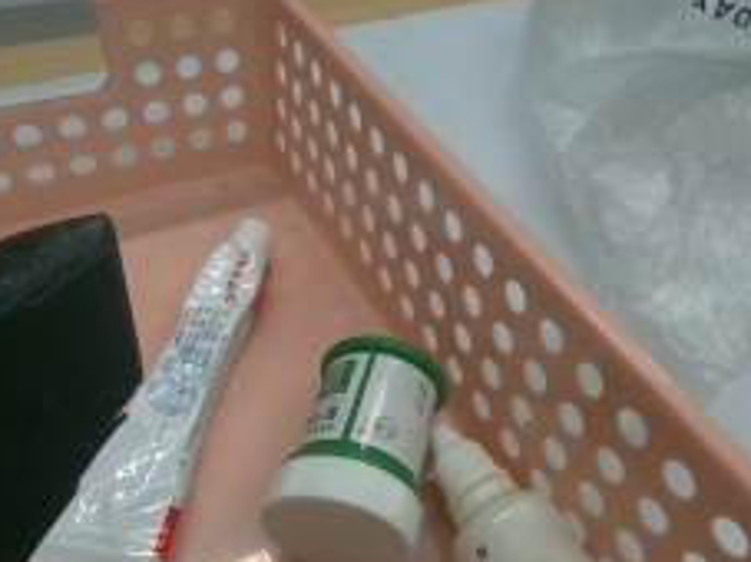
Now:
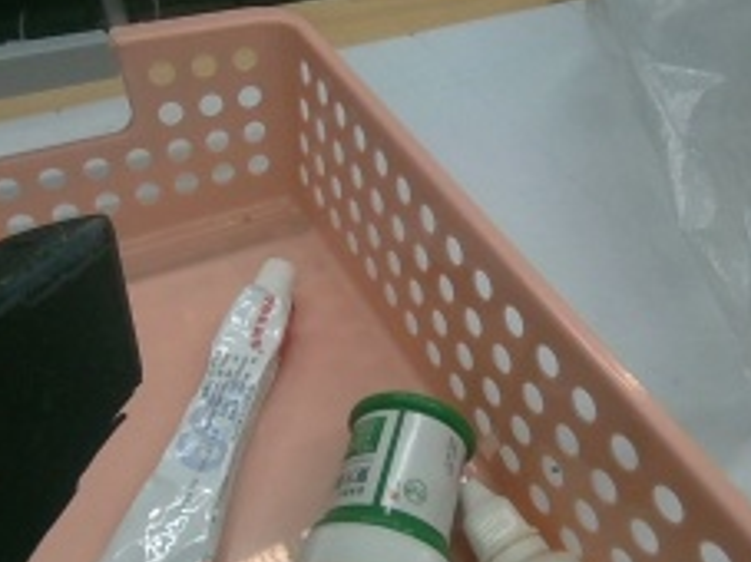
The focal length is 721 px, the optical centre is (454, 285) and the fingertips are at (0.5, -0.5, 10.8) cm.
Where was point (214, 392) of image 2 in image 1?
[187, 342]
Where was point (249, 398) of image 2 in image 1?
[222, 347]
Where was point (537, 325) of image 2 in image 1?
[506, 261]
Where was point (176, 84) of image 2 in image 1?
[154, 44]
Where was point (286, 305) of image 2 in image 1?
[260, 263]
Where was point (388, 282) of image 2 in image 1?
[363, 239]
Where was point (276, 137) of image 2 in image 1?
[253, 103]
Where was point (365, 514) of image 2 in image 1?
[334, 447]
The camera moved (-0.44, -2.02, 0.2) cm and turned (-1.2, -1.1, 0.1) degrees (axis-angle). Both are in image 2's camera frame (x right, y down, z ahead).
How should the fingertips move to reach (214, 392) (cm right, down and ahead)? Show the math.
Same point in image 1: (187, 342)
Lens distortion: small
With the camera's turn undone = (187, 342) rotated by (1.2, 1.1, -0.1) degrees = (203, 327)
Shift in y = 327 − 392 = -65 px
Pixels from centre = 327 − 285 = 42 px
Depth = (focal length × move down − pixels from centre × move ahead) ÷ shift = (721 × (-2.02) − 42 × 0.2) ÷ (-65) = (-1456.42 − 8.4) ÷ (-65) = -1464.82 ÷ (-65) = 22.5 cm
Right of the camera = (x − centre x) × depth ÷ focal length = (214 − 454) × 22.5 ÷ 721 = -7.5 cm
Down from the camera = (y − centre y) × depth ÷ focal length = (392 − 285) × 22.5 ÷ 721 = 3.3 cm
From the fingertips = (right, down, depth) − fingertips = (-7.5, 3.3, 22.5) − (0.5, -0.5, 10.8) = (-8.0, 3.8, 11.7) cm
Would closing now pinch that exact spot? no
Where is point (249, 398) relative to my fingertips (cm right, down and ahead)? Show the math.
Same point in image 1: (222, 347)
Lens distortion: small
With the camera's turn undone = (222, 347) rotated by (1.2, 1.1, -0.1) degrees = (238, 332)
Shift in y = 332 − 398 = -66 px
Pixels from centre = 332 − 285 = 47 px
Depth = (focal length × move down − pixels from centre × move ahead) ÷ shift = (721 × (-2.02) − 47 × 0.2) ÷ (-66) = (-1456.42 − 9.4) ÷ (-66) = -1465.82 ÷ (-66) = 22.2 cm
Right of the camera = (x − centre x) × depth ÷ focal length = (249 − 454) × 22.2 ÷ 721 = -6.3 cm
Down from the camera = (y − centre y) × depth ÷ focal length = (398 − 285) × 22.2 ÷ 721 = 3.5 cm
From the fingertips = (right, down, depth) − fingertips = (-6.3, 3.5, 22.2) − (0.5, -0.5, 10.8) = (-6.8, 4.0, 11.4) cm
Would closing now pinch that exact spot? no
